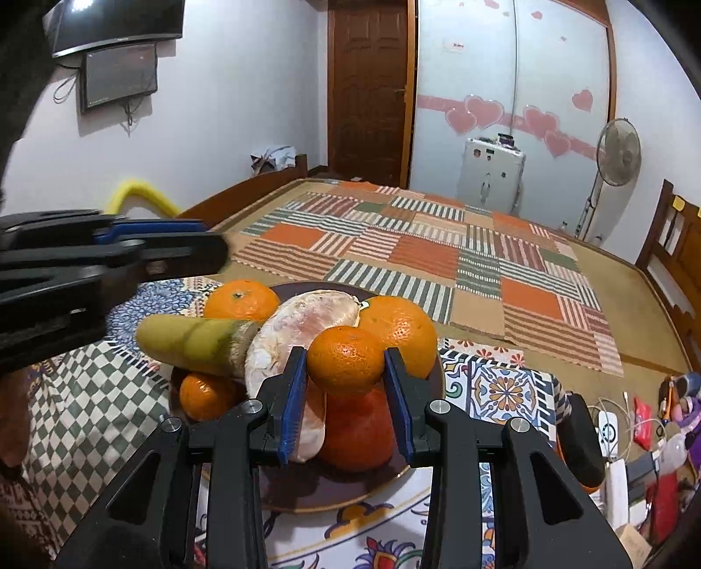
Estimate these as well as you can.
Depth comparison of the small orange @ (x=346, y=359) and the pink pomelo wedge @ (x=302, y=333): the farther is the pink pomelo wedge.
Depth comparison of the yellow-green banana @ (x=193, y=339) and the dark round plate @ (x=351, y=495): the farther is the yellow-green banana.
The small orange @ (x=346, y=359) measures 32 millimetres across.
